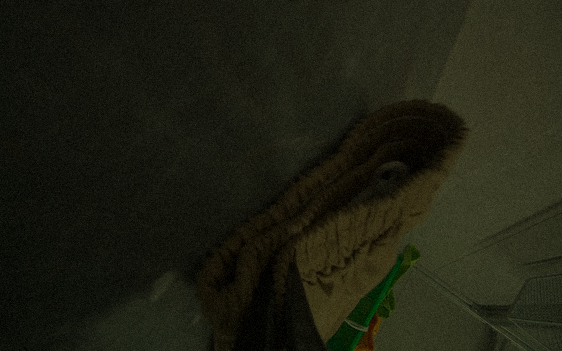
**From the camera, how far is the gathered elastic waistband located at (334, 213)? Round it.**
9 cm

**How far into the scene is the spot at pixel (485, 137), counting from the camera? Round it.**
31 cm

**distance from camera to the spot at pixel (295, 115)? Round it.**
7 cm

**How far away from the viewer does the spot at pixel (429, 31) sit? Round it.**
14 cm

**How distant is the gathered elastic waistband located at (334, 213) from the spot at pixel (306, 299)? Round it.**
4 cm

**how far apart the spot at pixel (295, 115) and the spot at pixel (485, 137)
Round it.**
39 cm

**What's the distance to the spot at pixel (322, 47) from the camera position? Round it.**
7 cm

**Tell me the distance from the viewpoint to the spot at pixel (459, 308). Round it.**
75 cm

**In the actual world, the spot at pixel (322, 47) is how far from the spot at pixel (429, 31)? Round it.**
14 cm

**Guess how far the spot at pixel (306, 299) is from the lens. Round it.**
7 cm

